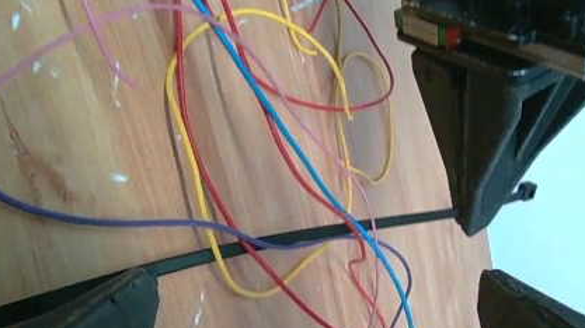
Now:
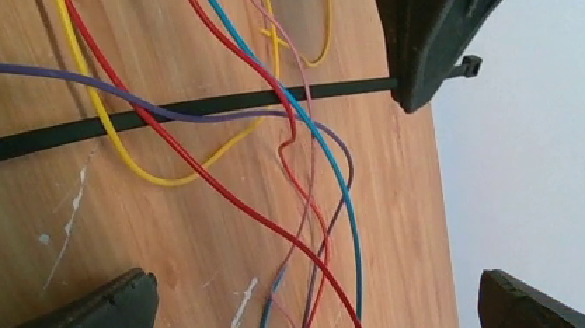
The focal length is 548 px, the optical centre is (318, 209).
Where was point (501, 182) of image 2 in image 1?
[553, 276]
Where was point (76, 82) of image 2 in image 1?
[199, 226]
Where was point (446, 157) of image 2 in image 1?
[498, 251]
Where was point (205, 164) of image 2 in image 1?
[287, 278]
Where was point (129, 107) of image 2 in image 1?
[236, 240]
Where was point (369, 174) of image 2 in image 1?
[425, 274]
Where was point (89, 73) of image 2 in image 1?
[209, 218]
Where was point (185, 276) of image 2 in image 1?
out of view
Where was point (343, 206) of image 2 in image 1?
[401, 306]
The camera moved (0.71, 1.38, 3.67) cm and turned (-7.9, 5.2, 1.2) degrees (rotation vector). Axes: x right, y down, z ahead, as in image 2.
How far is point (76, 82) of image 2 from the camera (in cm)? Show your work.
Match in image 1: (199, 226)
Lens distortion: small
With the camera's turn undone = (199, 226) rotated by (7.9, -5.2, -1.2) degrees = (145, 153)
Shift in y = 153 - 82 = 71 px
Pixels from centre = 153 - 209 = -56 px
Depth = (focal length * move down - pixels from centre * move ahead) / shift = (548 * 1.38 - (-56) * 3.67) / 71 = (756.24 - (-205.52)) / 71 = 961.76 / 71 = 13.5 cm
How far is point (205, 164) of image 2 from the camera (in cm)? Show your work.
Match in image 1: (287, 278)
Lens distortion: small
With the camera's turn undone = (287, 278) rotated by (7.9, -5.2, -1.2) degrees = (238, 203)
Shift in y = 203 - 164 = 39 px
Pixels from centre = 203 - 209 = -6 px
Depth = (focal length * move down - pixels from centre * move ahead) / shift = (548 * 1.38 - (-6) * 3.67) / 39 = (756.24 - (-22.02)) / 39 = 778.26 / 39 = 20.0 cm
